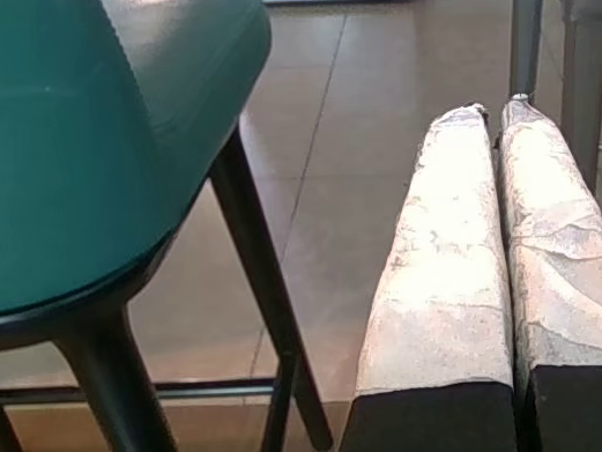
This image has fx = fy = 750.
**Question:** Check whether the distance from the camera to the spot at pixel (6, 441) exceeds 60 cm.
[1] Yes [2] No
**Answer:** [1]

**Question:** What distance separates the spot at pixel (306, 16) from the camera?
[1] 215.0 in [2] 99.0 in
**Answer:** [2]

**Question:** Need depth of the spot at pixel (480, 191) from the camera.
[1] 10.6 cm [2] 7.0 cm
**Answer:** [1]

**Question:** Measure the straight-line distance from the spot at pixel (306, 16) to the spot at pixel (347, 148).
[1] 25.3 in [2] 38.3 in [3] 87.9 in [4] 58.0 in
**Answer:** [2]

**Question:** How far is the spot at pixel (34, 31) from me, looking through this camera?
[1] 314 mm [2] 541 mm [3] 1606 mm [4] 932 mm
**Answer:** [1]

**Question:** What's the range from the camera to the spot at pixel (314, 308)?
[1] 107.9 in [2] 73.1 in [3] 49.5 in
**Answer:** [3]

